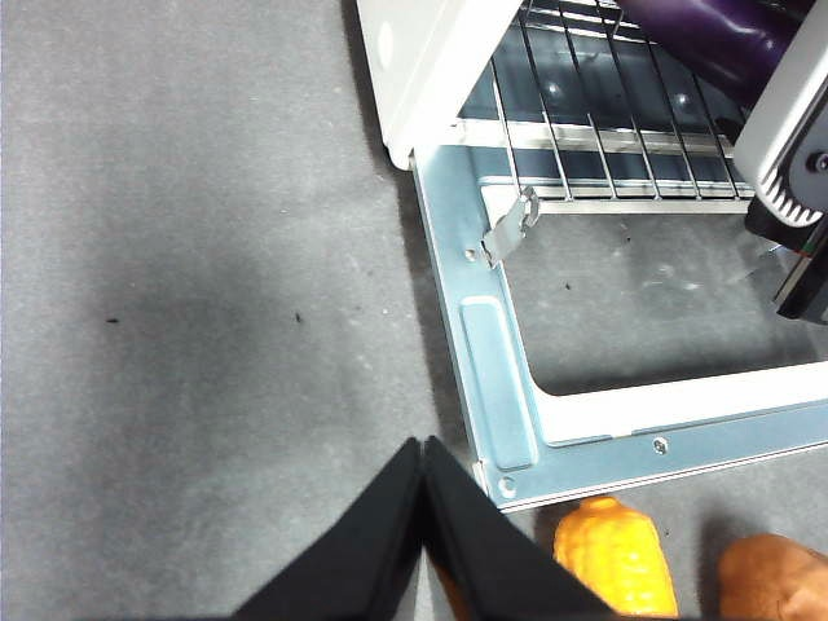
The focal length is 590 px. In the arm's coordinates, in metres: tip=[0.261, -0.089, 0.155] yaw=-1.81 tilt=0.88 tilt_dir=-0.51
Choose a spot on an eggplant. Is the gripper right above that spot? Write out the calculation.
Eggplant: pixel (731, 42)
Where the gripper would land: (326, 533)
Gap right in the picture ≈ 0.119 m
Gap up in the picture ≈ 0.161 m
Picture right, in the arm's axes = (cos(yaw), sin(yaw)) = (cos(-1.81), sin(-1.81)) = (-0.237, -0.972)
Picture up, in the arm's axes = (-sin(yaw), cos(yaw)) = (0.972, -0.237)
Move = gap right * picture right + gap up * picture up = 0.119 * (-0.237, -0.972) + 0.161 * (0.972, -0.237) = (0.128, -0.154) m
Target = tip + move = (0.261, -0.089) + (0.128, -0.154) = (0.389, -0.243) m
Length of the move = sqrt(0.128^2 + (-0.154)^2) = 0.200 m
Lined up (within 0.02 m)? 0.200 >= 0.02, so no
